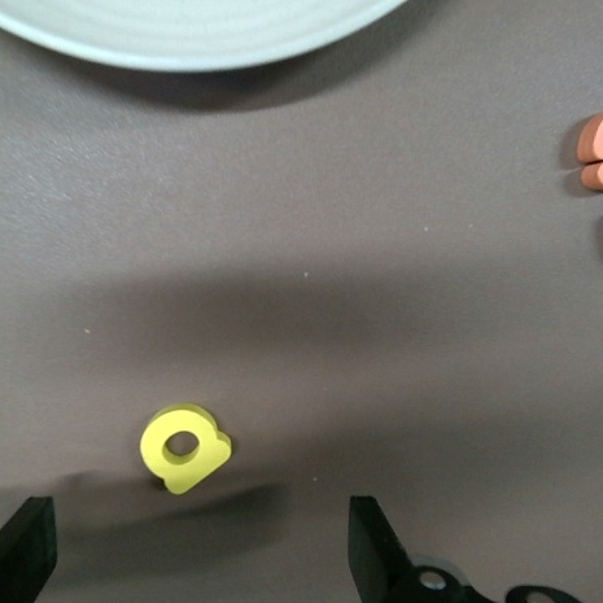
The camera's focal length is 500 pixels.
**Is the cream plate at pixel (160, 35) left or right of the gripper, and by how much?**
left 1.0 cm

